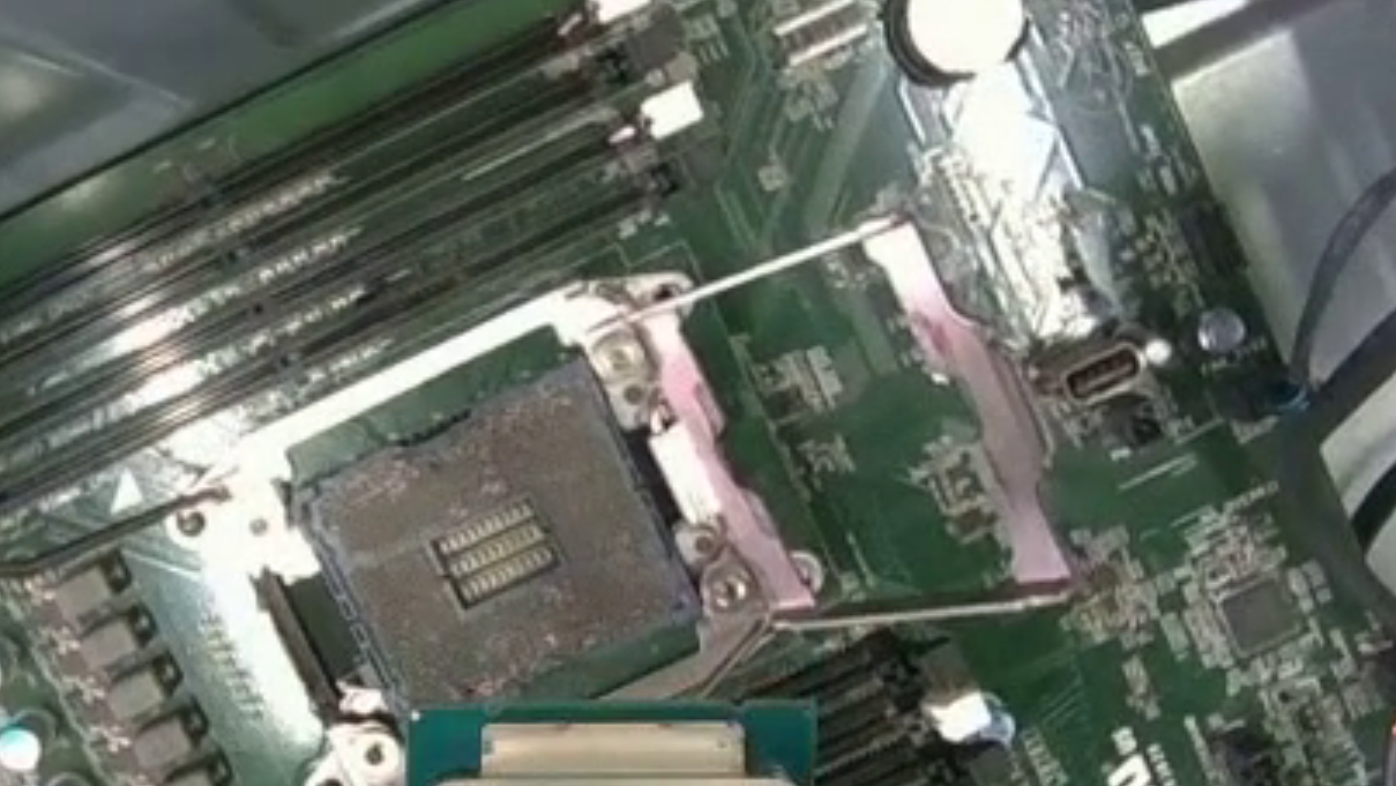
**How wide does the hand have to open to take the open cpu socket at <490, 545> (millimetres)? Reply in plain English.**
The breadth of the open cpu socket at <490, 545> is about 56 mm.

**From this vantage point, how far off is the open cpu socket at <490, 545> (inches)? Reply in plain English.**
Along the camera's viewing axis, the open cpu socket at <490, 545> is 9.7 in out.

